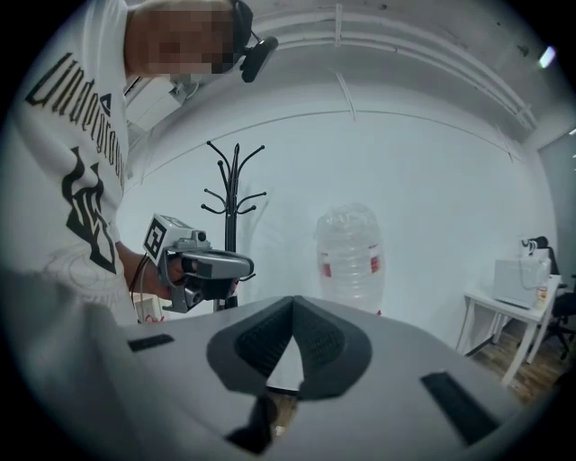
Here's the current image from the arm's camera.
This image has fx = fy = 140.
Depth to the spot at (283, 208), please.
Roughly 0.824 metres from the viewpoint.

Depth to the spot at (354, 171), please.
Roughly 0.756 metres from the viewpoint.

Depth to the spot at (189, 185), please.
Roughly 1.042 metres from the viewpoint.

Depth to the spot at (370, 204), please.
Roughly 0.720 metres from the viewpoint.

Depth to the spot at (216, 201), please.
Roughly 0.945 metres from the viewpoint.

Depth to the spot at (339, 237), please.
Roughly 0.493 metres from the viewpoint.

